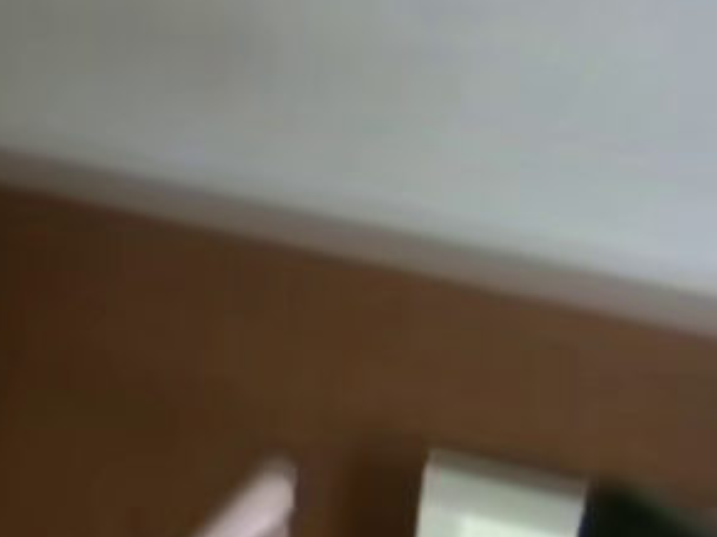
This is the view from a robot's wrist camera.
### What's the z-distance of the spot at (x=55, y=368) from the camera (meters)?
0.474 m

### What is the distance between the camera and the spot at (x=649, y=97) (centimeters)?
46.7 cm

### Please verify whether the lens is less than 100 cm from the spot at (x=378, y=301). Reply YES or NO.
YES

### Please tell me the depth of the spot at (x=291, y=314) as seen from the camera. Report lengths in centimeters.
52.7 cm

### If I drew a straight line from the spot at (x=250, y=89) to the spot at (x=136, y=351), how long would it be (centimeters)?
18.1 cm

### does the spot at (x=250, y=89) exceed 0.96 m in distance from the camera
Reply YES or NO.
NO

